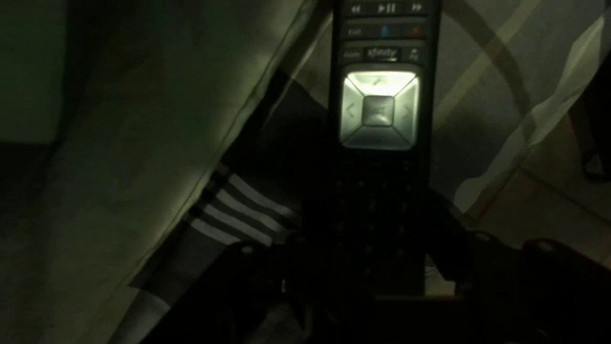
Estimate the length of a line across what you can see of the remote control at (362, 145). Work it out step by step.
Real size ≈ 4.1 cm
Endpoints: (325, 143), (428, 149)
Size in the image = √((428 − 325)² + (149 − 143)²) = 103 px
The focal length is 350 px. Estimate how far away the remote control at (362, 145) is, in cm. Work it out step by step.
Distance from the camera = focal length × real size ÷ size in the image = 350 × 4.1 ÷ 103 = 13.9 cm
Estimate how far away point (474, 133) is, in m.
0.203
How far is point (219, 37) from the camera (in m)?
0.132
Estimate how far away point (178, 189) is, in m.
0.152
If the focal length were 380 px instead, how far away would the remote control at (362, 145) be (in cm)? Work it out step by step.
Distance from the camera = focal length × real size ÷ size in the image = 380 × 4.1 ÷ 103 = 15.1 cm
